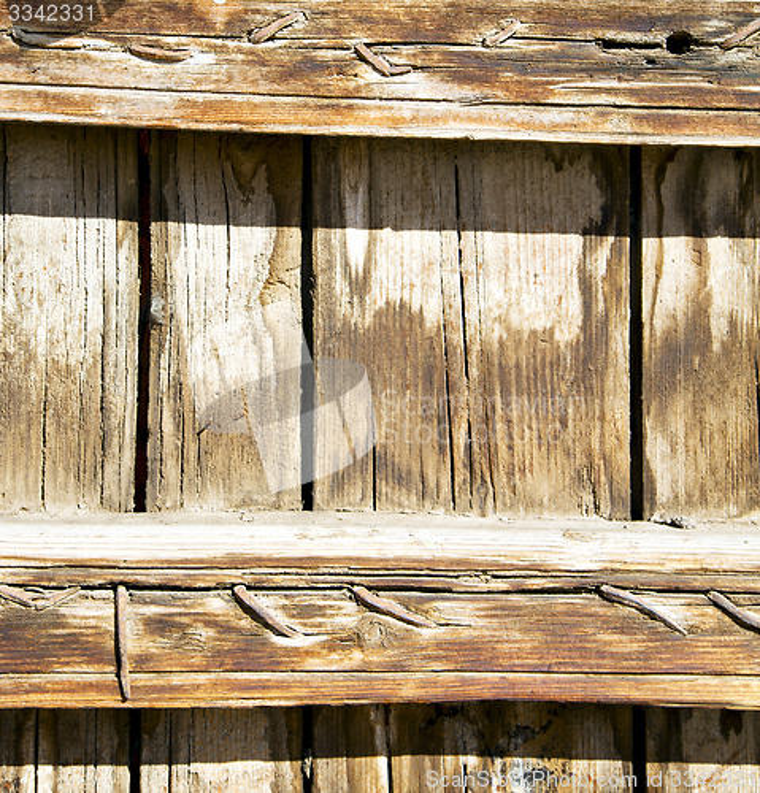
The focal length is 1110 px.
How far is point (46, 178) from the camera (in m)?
0.53
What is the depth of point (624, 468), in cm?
54.9
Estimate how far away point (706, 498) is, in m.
0.55
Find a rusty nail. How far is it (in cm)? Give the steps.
Pixel: (641, 606)
Endpoints: (600, 587), (687, 632)
Size in pixels = √((687 − 600)² + (632 − 587)²) = 98 px
Actual size ≈ 4.5 cm
Distance = focal length × actual size / size in pixels = 1110 × 4.5 / 98 = 51.0 cm
